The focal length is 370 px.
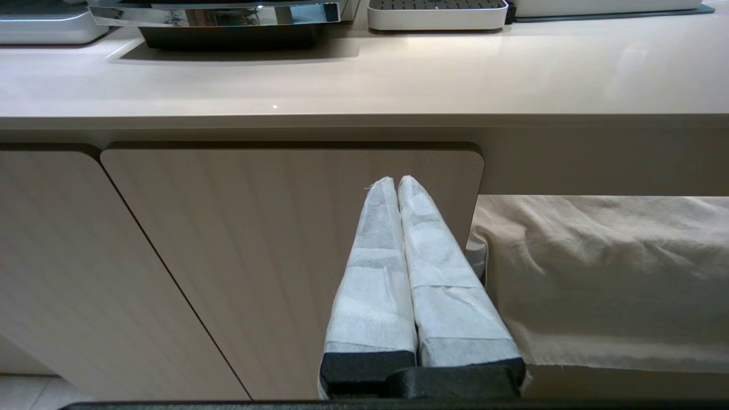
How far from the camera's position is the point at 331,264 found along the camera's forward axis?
49.2cm

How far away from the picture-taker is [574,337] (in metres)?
0.689

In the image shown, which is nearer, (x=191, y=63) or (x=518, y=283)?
(x=191, y=63)

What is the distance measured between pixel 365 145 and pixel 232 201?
172 millimetres

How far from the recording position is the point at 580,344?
2.244ft

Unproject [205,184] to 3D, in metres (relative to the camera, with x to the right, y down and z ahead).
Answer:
(-0.178, -0.029, 0.408)

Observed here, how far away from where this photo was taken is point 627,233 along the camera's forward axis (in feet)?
2.132

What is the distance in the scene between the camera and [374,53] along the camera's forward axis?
45.4 centimetres

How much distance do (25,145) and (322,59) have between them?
13.29 inches

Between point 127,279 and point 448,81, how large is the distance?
1.725ft

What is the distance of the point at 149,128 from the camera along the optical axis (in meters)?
0.367

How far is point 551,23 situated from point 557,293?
45.5 cm

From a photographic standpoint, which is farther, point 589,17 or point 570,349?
point 570,349

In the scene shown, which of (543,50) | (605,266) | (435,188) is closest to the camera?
(435,188)

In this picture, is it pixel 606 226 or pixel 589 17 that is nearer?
pixel 589 17

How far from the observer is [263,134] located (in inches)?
14.63

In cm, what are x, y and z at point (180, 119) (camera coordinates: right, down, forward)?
(-18.0, -8.8, 35.7)

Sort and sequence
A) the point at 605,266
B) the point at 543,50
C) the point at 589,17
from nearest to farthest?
the point at 543,50 < the point at 589,17 < the point at 605,266

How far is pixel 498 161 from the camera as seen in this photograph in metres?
0.382

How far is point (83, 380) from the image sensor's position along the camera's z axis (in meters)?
0.849

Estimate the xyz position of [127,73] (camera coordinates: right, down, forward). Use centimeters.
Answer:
(-28.2, -16.2, 43.4)

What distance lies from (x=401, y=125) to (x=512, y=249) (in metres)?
0.398

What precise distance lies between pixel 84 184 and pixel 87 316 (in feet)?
1.126
